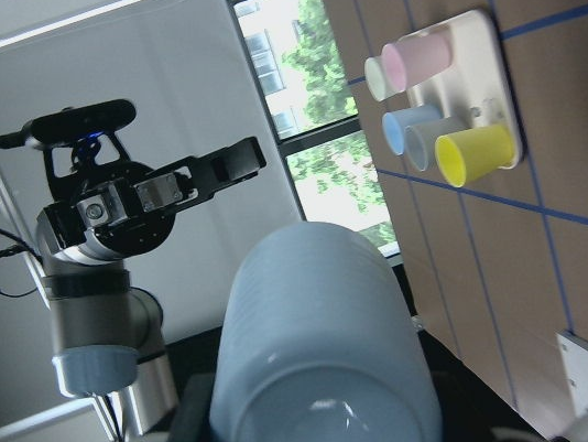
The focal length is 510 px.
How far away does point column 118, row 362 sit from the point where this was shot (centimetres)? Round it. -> 48 centimetres
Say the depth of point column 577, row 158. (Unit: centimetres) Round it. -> 59 centimetres
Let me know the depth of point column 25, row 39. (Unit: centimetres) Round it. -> 202 centimetres
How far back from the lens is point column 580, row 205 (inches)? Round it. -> 24 inches
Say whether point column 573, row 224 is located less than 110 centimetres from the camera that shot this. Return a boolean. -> true
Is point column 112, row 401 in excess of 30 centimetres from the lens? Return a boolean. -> true
